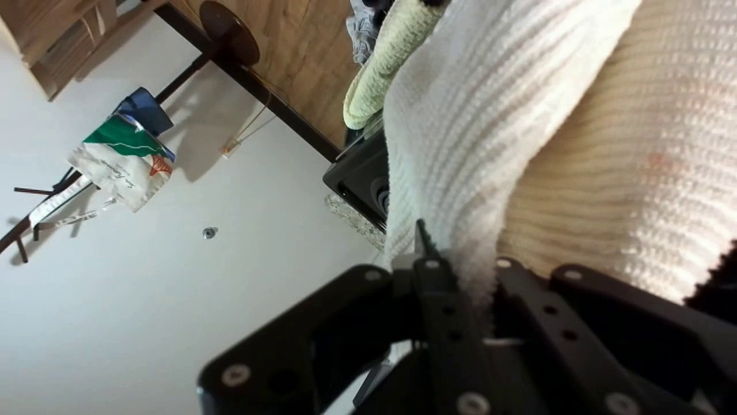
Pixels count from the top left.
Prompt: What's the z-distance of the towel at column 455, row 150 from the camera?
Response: about 0.13 m

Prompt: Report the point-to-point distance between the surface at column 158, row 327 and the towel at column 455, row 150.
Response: about 2.39 m

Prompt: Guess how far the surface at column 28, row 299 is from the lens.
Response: about 1.94 m

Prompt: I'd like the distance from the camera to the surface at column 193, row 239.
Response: about 2.28 m

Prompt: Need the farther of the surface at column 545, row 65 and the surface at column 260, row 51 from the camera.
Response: the surface at column 260, row 51

